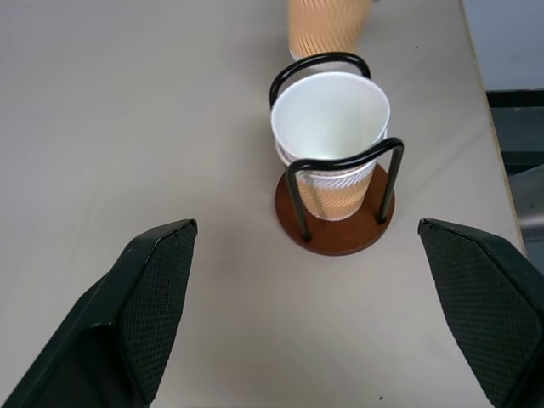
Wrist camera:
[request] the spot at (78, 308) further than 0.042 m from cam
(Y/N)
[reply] Y
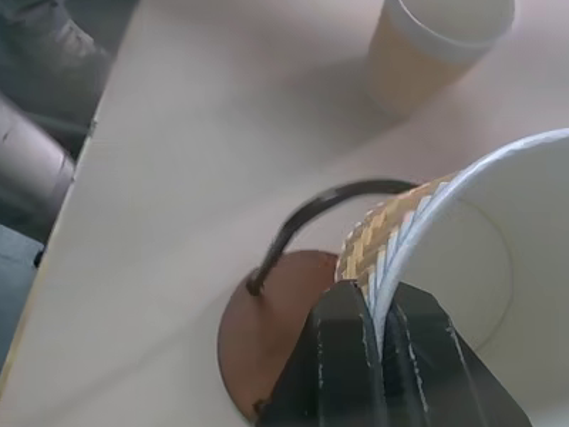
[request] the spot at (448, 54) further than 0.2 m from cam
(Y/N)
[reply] Y
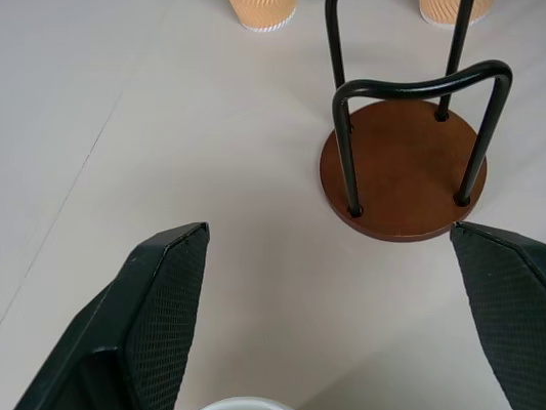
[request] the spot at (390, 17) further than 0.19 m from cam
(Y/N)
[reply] Y
